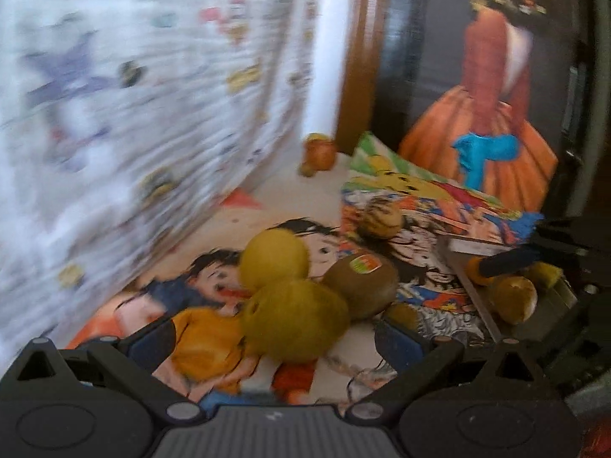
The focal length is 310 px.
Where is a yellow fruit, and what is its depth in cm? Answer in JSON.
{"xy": [294, 319], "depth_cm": 16.7}
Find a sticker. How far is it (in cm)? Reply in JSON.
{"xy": [363, 264], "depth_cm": 21.9}
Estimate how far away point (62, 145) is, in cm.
11.1
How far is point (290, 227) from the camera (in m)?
0.363
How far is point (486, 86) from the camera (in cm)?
68.7
